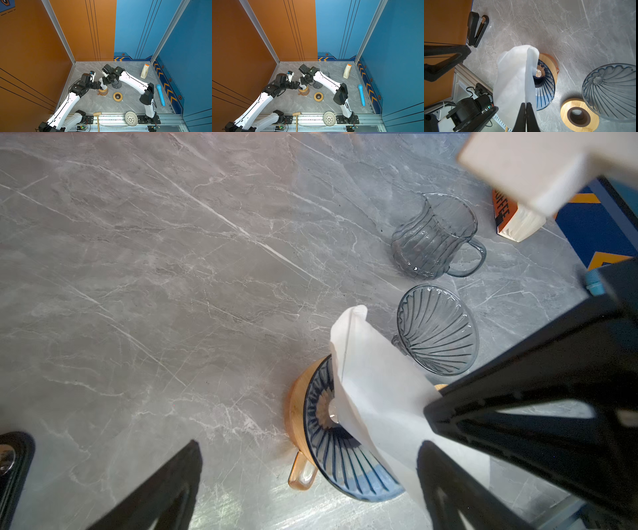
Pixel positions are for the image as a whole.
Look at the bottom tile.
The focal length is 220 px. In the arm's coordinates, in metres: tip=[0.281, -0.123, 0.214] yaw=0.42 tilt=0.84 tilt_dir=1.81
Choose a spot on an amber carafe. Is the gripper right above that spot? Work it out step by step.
Amber carafe: at (301, 473)
Spot straight below the gripper: (277, 429)
Gap right in the picture ≈ 0.019 m
Gap up in the picture ≈ -0.031 m
Picture right, in the arm's axes = (cos(yaw), sin(yaw)) = (cos(0.42), sin(0.42)) = (0.913, 0.408)
Picture up, in the arm's axes = (-sin(yaw), cos(yaw)) = (-0.408, 0.913)
Move = gap right × picture right + gap up × picture up = 0.019 × (0.913, 0.408) + (-0.031) × (-0.408, 0.913) = (0.030, -0.021) m
New position = tip + move = (0.281, -0.123) + (0.030, -0.021) = (0.311, -0.144) m
Distance to move = √(0.030² + (-0.021)²) = 0.037 m
Lined up (within 0.02 m)? 0.037 ≥ 0.02, so no
